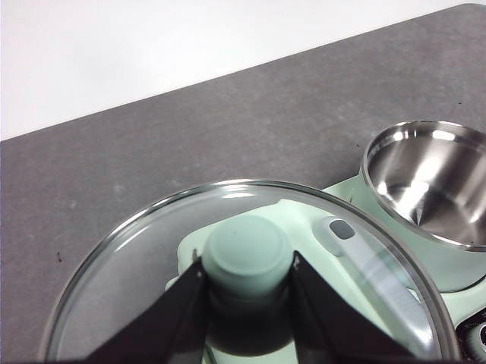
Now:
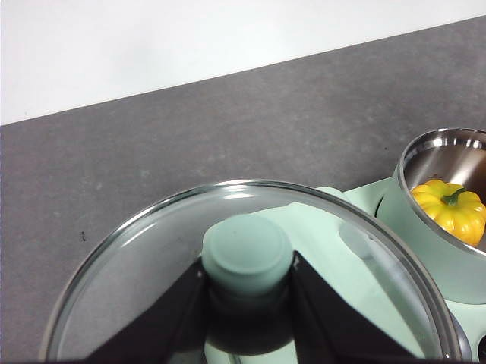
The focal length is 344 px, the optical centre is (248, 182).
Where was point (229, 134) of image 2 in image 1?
[203, 142]
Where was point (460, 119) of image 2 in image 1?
[428, 111]
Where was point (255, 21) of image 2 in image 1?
[221, 29]
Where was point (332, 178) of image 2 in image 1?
[307, 178]
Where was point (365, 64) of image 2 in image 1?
[334, 64]
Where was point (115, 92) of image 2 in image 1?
[86, 109]
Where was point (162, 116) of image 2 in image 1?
[134, 129]
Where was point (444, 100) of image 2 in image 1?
[412, 94]
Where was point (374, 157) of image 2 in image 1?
[347, 154]
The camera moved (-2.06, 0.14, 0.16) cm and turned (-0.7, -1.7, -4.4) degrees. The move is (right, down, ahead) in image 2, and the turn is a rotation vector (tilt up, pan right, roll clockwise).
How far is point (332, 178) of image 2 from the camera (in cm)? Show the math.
Same point in image 1: (307, 178)
Lens distortion: small
With the camera's turn undone = (307, 178) rotated by (0.7, 1.7, 4.4) degrees = (318, 179)
Parallax in x = 318 - 332 = -14 px
Pixels from centre = 318 - 248 = 70 px
Depth = (focal length · move right - pixels from centre · move ahead) / parallax = (344 · (-2.06) - 70 · 0.16) / (-14) = (-708.64 - 11.2) / (-14) = -719.84 / (-14) = 51.4 cm
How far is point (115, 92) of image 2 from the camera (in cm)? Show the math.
Same point in image 1: (86, 109)
Lens distortion: small
With the camera's turn undone = (86, 109) rotated by (0.7, 1.7, 4.4) degrees = (104, 94)
Parallax in x = 104 - 115 = -11 px
Pixels from centre = 104 - 248 = -144 px
Depth = (focal length · move right - pixels from centre · move ahead) / parallax = (344 · (-2.06) - (-144) · 0.16) / (-11) = (-708.64 - (-23.04)) / (-11) = -685.6 / (-11) = 62.3 cm
